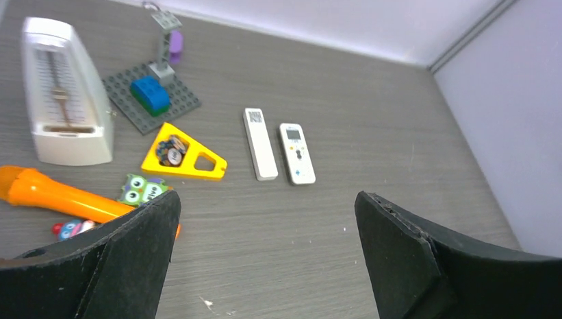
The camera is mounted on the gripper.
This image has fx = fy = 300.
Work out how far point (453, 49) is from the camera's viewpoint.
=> About 96.0 centimetres
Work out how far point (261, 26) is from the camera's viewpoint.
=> About 76.8 centimetres
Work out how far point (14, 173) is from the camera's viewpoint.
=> About 36.1 centimetres
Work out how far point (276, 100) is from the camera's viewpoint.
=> About 65.6 centimetres
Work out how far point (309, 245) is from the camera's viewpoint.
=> About 51.8 centimetres
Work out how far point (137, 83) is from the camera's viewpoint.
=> About 48.8 centimetres
